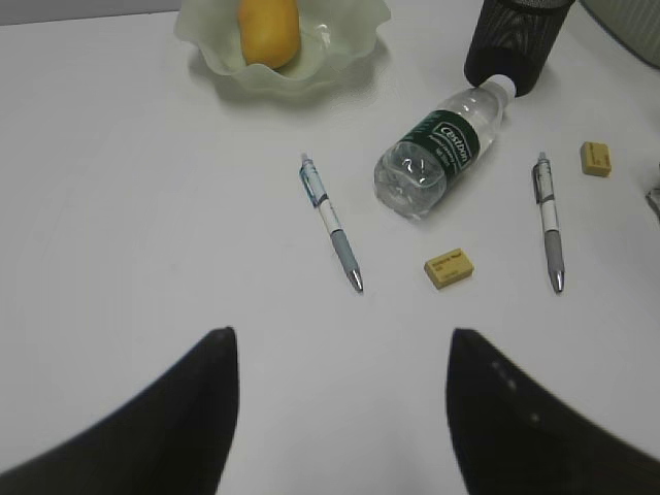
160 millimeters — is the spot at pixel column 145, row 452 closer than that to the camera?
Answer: Yes.
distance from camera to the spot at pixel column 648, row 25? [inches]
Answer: 22.1
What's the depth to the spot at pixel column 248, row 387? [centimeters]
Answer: 34.3
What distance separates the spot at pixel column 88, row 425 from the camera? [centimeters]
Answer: 32.4
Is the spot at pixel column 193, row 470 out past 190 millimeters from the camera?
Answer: No.
